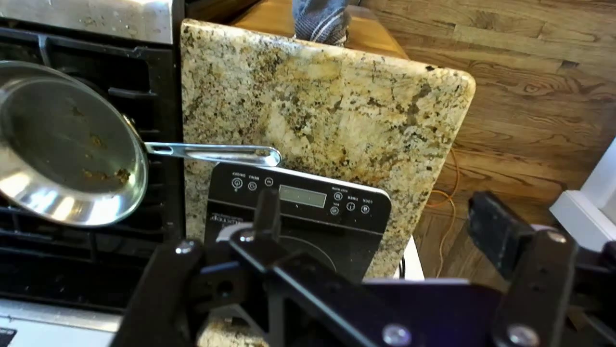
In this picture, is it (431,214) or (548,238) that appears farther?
(431,214)

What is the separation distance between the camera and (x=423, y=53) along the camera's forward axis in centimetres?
136.0

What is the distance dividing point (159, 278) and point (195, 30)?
0.464 metres

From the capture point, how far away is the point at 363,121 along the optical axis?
542mm

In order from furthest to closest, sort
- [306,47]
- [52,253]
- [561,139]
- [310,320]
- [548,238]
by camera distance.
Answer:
[561,139] > [52,253] > [306,47] > [548,238] > [310,320]

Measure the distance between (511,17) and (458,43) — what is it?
0.195 metres

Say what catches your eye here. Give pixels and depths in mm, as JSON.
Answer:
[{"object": "granite counter", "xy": [327, 97], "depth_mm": 524}, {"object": "pan", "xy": [72, 145], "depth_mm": 550}, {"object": "black cooktop", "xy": [299, 207], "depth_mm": 574}]

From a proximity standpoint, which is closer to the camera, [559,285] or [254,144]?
[559,285]

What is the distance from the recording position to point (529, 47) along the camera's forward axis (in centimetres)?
134.2

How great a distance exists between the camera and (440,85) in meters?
0.508

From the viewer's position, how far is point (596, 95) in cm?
144.0

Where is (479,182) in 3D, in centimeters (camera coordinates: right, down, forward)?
(81.7, 3.9, 170.6)

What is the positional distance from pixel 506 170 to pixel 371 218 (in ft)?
4.467

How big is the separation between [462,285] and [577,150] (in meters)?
1.891

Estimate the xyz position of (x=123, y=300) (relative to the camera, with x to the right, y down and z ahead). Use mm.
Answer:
(-354, 239, 671)

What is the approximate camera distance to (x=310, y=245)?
606 millimetres

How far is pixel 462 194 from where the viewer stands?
1.753m

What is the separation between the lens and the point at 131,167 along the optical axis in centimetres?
54.8
